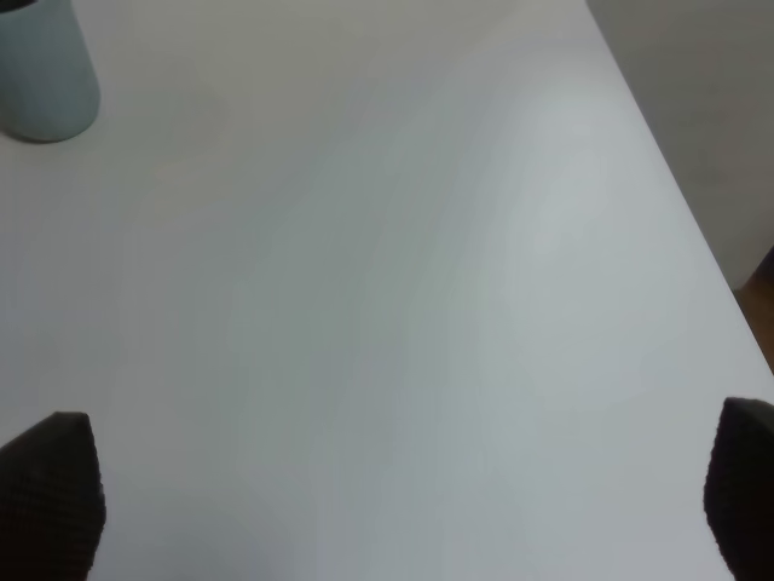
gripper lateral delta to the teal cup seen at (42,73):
left: 18.6cm
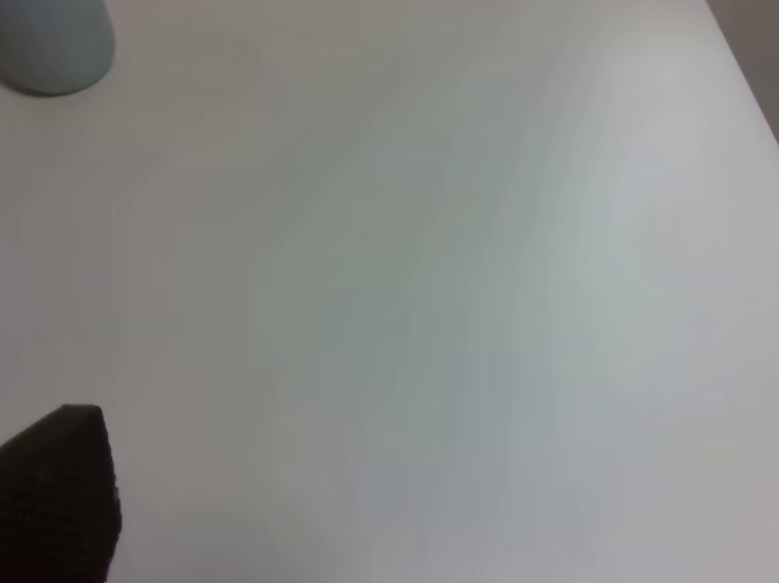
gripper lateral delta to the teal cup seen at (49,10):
left: 18.5cm
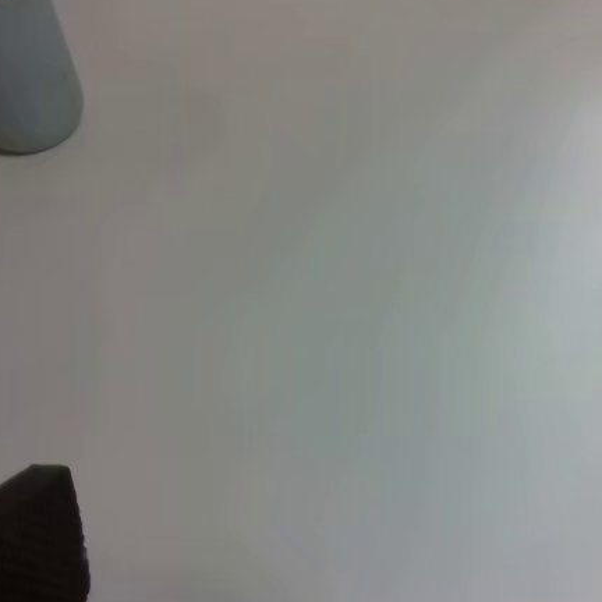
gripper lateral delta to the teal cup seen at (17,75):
left: 18.6cm
